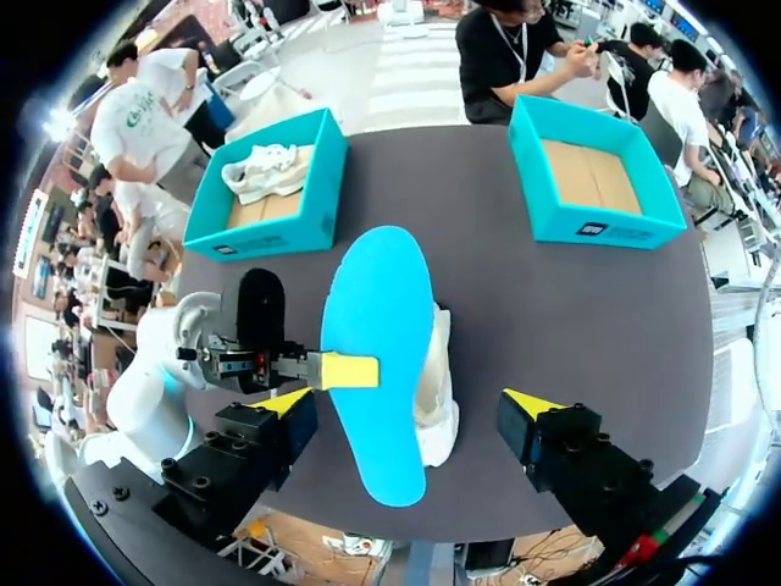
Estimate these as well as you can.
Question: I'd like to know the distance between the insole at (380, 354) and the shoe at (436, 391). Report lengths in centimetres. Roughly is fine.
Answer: 19 centimetres

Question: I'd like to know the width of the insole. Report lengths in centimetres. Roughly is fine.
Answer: 8 centimetres

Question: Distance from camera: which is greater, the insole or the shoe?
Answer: The shoe

